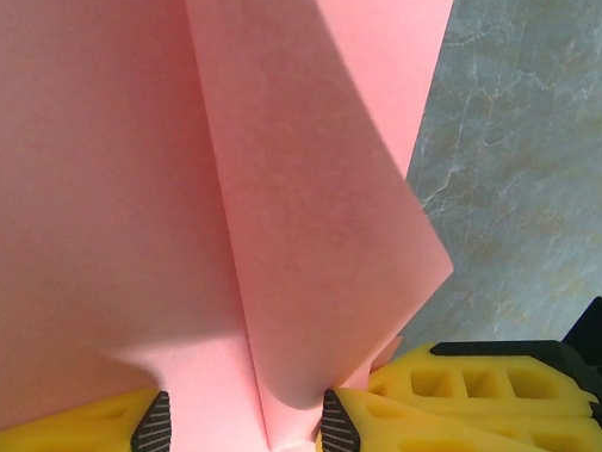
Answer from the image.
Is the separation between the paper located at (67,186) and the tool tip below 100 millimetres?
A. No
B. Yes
B.
